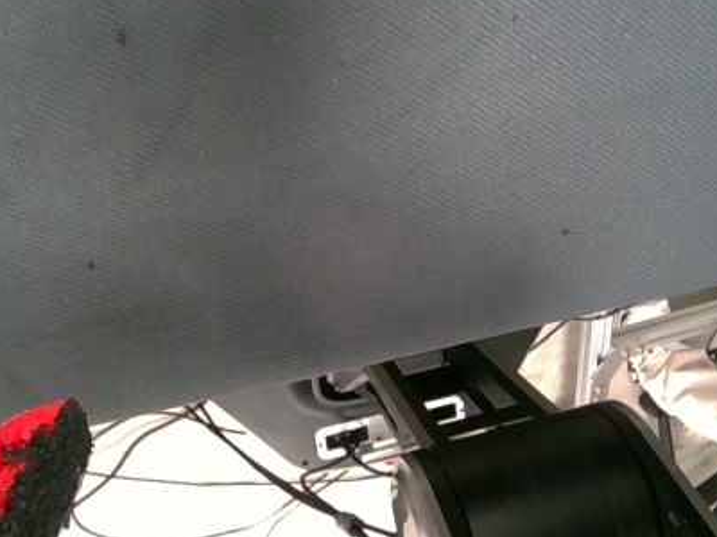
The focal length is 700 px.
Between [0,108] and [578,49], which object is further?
[578,49]

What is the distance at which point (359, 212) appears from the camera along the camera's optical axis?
0.489 feet

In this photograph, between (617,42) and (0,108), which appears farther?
(617,42)

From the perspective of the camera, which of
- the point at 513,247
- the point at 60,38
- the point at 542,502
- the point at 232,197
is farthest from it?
the point at 542,502

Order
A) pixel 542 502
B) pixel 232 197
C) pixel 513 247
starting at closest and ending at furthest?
pixel 232 197
pixel 513 247
pixel 542 502

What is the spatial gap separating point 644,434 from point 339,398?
50.6 cm

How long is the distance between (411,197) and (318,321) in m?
0.036

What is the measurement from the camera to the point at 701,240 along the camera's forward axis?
179 millimetres

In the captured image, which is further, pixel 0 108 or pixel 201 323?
pixel 201 323

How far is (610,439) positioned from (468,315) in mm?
352

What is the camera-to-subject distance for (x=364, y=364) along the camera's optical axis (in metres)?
0.170

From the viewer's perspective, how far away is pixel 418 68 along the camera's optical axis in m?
0.137

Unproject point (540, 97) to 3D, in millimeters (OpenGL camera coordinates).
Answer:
(38, 36, -147)

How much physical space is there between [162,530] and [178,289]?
1.284m

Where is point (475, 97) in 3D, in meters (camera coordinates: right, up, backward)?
(0.024, 0.035, -0.143)

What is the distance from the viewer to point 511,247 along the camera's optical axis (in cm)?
16.4

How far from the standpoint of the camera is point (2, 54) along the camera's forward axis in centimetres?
11.6

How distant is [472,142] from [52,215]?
3.37 inches

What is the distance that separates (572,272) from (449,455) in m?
0.328

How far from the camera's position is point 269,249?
0.148m

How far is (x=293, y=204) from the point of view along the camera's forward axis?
14.4cm

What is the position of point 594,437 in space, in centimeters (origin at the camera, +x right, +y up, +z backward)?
(16.1, -11.6, -47.6)

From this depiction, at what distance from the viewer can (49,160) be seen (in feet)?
0.416
